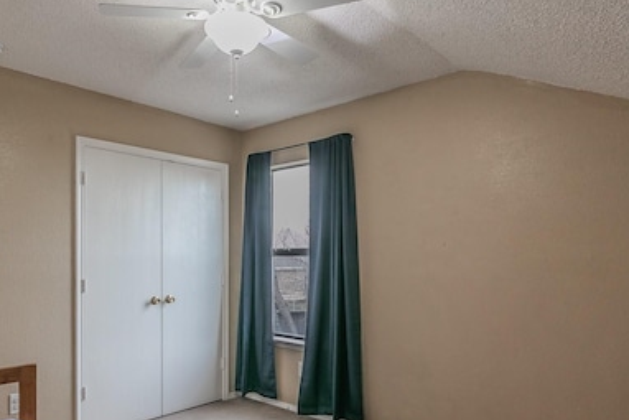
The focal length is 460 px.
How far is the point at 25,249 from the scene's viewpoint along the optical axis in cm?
276

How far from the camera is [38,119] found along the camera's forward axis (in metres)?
2.90

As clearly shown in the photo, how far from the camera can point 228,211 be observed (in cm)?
409

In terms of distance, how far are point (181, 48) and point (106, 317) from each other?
188 cm

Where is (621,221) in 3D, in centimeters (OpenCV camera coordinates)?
(151, 7, 245)

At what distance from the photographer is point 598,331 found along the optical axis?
2.46m

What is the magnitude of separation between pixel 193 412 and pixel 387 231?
6.92ft

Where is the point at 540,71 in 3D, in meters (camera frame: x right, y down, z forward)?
(1.12, -0.67, 2.52)

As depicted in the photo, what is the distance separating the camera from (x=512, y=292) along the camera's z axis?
2730 mm

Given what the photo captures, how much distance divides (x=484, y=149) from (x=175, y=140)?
2.28 metres

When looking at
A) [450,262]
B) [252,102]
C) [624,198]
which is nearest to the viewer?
[624,198]

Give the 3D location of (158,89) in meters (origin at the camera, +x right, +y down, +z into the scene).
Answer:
(-1.07, -0.80, 3.18)

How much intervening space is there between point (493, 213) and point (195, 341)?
2.47 m

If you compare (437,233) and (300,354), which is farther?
(300,354)

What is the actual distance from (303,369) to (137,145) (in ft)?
6.90

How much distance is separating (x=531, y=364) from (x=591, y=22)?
1749mm

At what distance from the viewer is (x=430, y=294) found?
3.02 meters

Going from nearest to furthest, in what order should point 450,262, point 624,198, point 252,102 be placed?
point 624,198 → point 450,262 → point 252,102

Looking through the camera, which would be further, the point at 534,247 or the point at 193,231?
the point at 193,231

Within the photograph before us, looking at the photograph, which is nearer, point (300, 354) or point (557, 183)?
point (557, 183)

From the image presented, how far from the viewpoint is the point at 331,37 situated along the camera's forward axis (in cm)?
248

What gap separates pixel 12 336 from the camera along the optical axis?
264cm

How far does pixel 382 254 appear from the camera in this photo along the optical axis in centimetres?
326
